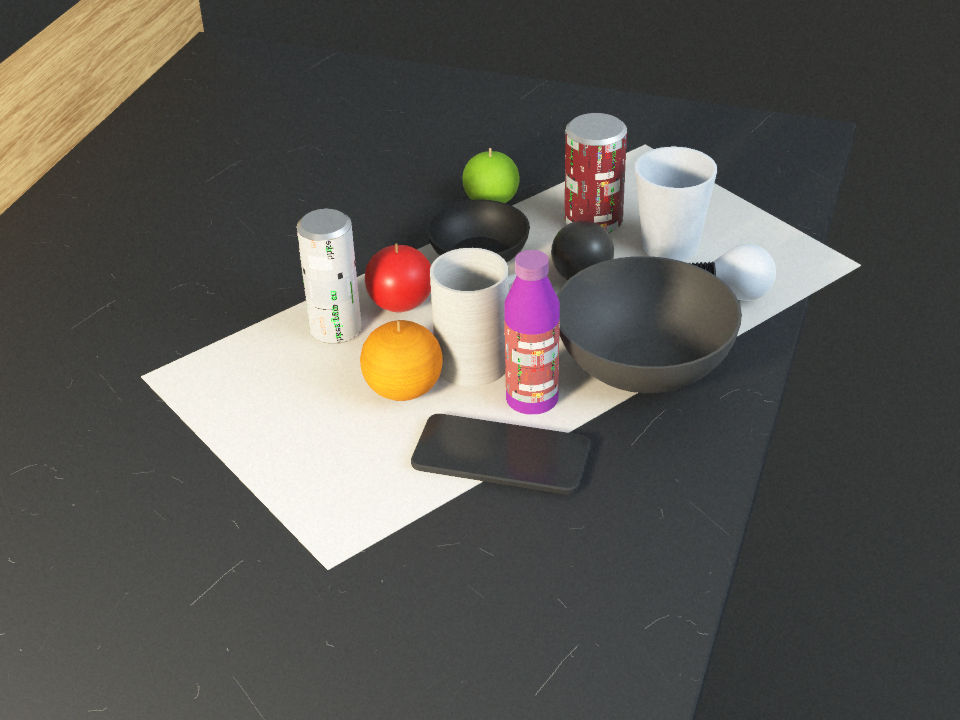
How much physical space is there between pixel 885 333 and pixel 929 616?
0.671m

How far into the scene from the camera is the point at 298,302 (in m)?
1.499

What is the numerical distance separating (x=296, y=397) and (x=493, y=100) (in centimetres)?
61.5

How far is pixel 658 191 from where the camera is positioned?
1.473 metres

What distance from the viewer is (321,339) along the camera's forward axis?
143.5cm

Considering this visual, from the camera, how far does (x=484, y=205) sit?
1.576 m

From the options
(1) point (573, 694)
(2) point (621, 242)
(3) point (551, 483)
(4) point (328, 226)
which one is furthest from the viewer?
(2) point (621, 242)

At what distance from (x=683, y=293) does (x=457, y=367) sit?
24.6 centimetres

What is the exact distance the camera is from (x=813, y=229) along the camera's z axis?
1580 mm

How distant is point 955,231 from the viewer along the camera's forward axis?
111.14 inches

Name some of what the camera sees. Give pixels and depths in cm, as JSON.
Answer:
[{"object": "can", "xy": [329, 275], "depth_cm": 138.2}, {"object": "ball", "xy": [580, 247], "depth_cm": 146.4}]

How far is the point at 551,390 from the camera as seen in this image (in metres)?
1.339

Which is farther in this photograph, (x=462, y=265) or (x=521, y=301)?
(x=462, y=265)

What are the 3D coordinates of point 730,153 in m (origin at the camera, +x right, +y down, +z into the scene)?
(0.302, -0.249, 1.711)

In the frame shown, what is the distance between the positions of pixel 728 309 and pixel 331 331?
1.294 feet

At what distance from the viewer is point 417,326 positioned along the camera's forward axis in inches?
53.04

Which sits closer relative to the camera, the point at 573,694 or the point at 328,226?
the point at 573,694

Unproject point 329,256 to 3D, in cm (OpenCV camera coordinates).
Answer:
(-14.5, -10.0, 136.8)
